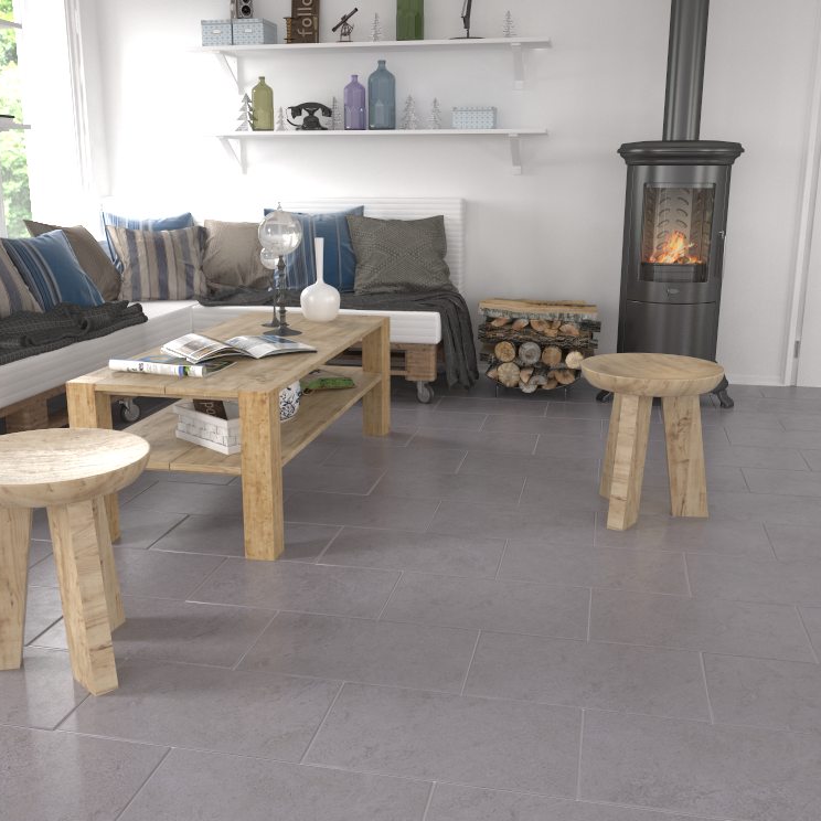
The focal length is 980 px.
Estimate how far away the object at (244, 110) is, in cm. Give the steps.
Opposite edges: (245, 94), (239, 131)
True span ≈ 19.8 cm
Apparent span = √((245 - 239)² + (131 - 94)²) = 37 px
Depth = focal length × true span / apparent span = 980 × 19.8 / 37 = 524.4 cm
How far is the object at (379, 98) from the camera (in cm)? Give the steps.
Opposite edges: (381, 59), (381, 129)
True span ≈ 35.1 cm
Apparent span = 129 - 59 = 70 px
Depth = focal length × true span / apparent span = 980 × 35.1 / 70 = 491.4 cm
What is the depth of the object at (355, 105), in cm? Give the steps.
Opposite edges: (354, 74), (354, 130)
True span ≈ 28.2 cm
Apparent span = 130 - 74 = 56 px
Depth = focal length × true span / apparent span = 980 × 28.2 / 56 = 493.5 cm
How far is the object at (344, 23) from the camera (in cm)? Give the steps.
Opposite edges: (354, 7), (347, 42)
True span ≈ 17.7 cm
Apparent span = √((354 - 347)² + (42 - 7)²) = 36 px
Depth = focal length × true span / apparent span = 980 × 17.7 / 36 = 481.8 cm
